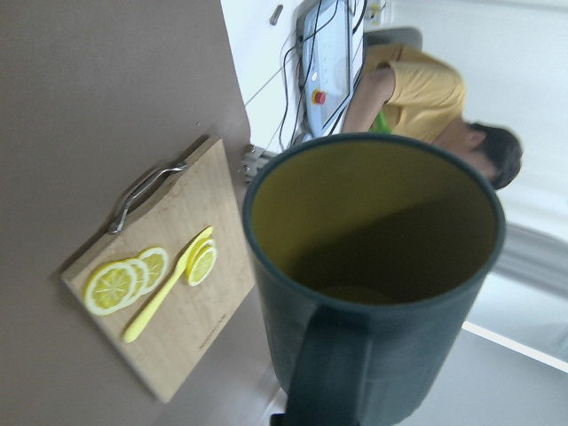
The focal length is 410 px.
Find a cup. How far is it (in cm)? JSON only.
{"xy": [375, 232], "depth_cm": 17.1}
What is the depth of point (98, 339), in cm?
41.9
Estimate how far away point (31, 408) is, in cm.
36.8
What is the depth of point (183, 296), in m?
0.504
